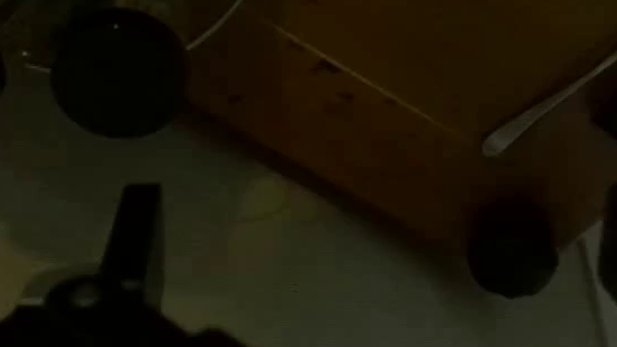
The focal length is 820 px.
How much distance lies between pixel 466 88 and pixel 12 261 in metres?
0.289

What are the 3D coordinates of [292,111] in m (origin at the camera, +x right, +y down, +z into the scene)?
(-0.011, -0.042, 0.544)

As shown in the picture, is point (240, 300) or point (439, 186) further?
point (439, 186)

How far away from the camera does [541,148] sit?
54.2cm

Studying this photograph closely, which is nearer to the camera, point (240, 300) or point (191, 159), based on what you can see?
point (240, 300)

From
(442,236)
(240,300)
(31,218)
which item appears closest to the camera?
(31,218)

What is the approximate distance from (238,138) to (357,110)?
3.60 inches

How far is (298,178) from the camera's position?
1.936 ft

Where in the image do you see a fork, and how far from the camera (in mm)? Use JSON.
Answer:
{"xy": [614, 56], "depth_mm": 486}

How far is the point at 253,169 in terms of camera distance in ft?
1.870

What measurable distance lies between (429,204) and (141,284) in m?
0.468

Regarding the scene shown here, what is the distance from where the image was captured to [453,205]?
0.578m

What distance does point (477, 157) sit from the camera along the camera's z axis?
1.813ft

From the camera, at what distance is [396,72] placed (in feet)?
1.699

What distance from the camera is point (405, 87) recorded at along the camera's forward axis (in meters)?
0.524

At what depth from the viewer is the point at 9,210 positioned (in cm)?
45.1

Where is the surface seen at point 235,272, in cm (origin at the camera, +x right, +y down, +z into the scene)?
(-4.6, 6.1, 51.4)

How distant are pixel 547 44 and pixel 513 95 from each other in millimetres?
40
